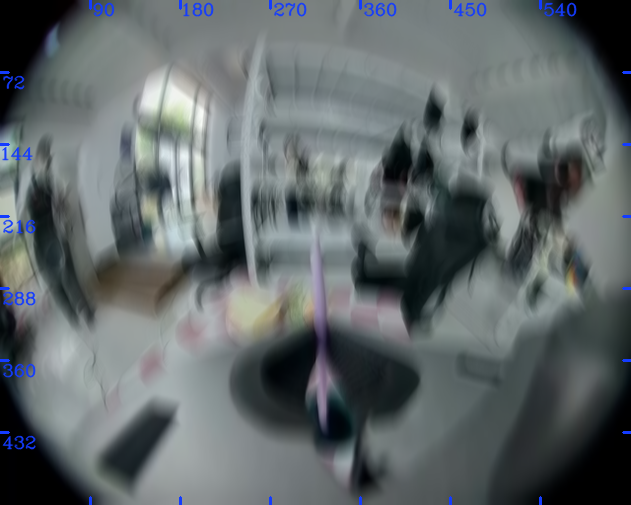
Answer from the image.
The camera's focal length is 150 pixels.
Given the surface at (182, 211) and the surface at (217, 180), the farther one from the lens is the surface at (217, 180).
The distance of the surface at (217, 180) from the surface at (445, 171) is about 6.76 m.
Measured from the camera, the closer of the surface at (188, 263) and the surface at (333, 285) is the surface at (188, 263).
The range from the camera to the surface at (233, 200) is 1.21 m.
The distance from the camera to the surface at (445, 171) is 1.31 m.
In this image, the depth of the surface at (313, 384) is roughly 0.23 m.
